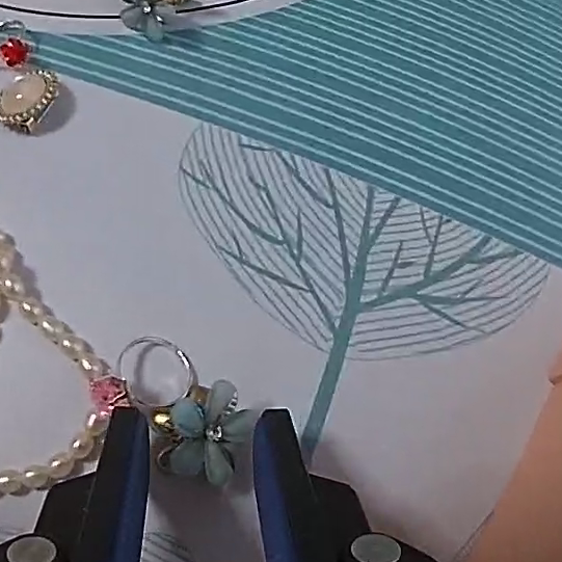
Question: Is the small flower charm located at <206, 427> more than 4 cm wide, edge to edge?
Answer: no

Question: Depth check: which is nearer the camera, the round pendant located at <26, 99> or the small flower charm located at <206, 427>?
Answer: the small flower charm

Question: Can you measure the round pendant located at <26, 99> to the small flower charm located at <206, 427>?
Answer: 9.7 cm

